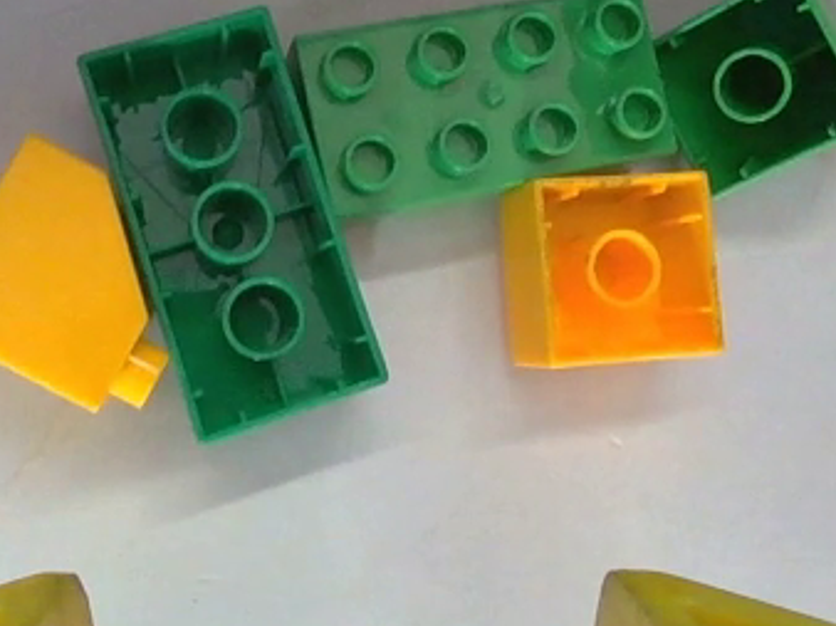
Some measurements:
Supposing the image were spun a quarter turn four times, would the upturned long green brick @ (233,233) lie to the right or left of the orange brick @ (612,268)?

Left

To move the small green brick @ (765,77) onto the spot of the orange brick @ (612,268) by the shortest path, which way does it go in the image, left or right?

Left

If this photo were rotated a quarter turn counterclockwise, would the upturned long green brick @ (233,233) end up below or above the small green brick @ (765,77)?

Below

